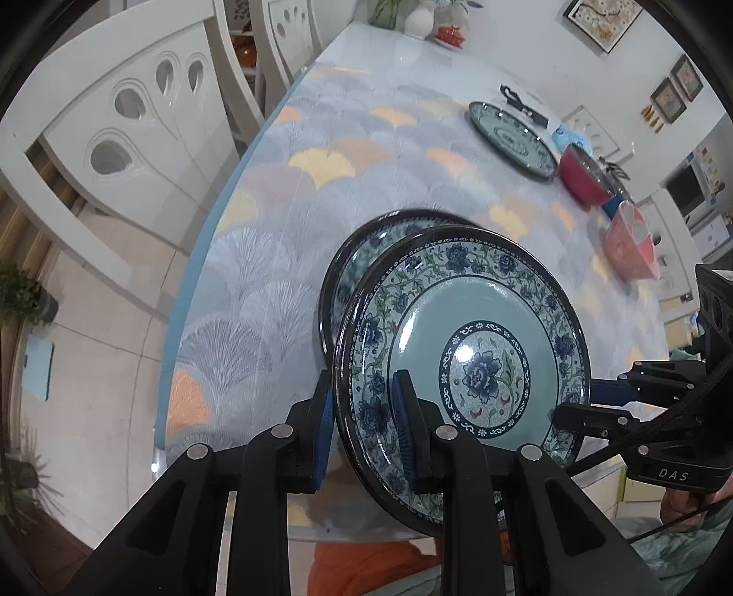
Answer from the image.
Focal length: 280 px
Calculate the distance from pixel (184,278) to pixel (231,385).
a) 74 mm b) 36 mm c) 309 mm d) 152 mm
a)
I need the actual distance from pixel (330,245) to pixel (400,207), not the on-screen one.
a) 35 mm b) 72 mm c) 148 mm d) 17 mm
b)
Depth of pixel (231,385) from the viewer?
a) 140 mm b) 209 mm
a)
What's the camera depth reading for pixel (325,122)?
a) 240 mm b) 157 mm c) 103 mm d) 366 mm
a)
What's the camera depth reading for pixel (400,405)?
a) 97 mm b) 50 mm
a)
Estimate the distance between the camera and pixel (400,207).
a) 220 mm b) 125 mm
a)
Estimate the camera's range to pixel (330,245).
a) 759 mm b) 189 mm c) 379 mm d) 95 mm
b)
